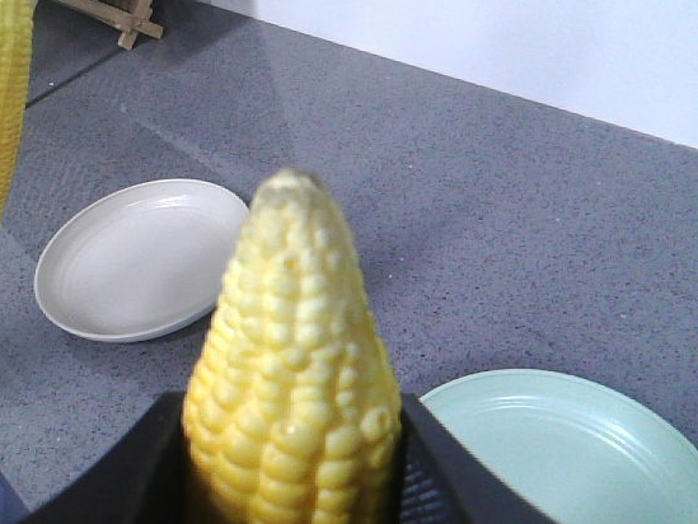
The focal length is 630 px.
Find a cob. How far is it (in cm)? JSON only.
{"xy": [291, 417], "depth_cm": 8.9}
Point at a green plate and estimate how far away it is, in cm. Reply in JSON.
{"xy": [571, 468], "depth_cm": 37.8}
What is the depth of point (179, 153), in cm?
71.0
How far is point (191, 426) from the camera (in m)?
0.100
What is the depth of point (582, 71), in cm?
60.5
